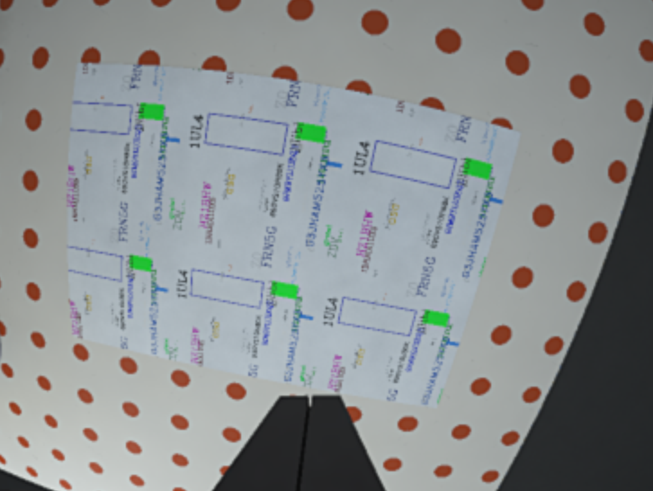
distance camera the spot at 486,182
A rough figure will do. Approx. 280 mm
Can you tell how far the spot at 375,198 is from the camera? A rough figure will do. Approx. 288 mm
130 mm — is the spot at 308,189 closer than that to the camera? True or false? False
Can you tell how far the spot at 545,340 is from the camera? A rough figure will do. Approx. 309 mm
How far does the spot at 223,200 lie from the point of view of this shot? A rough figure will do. Approx. 295 mm
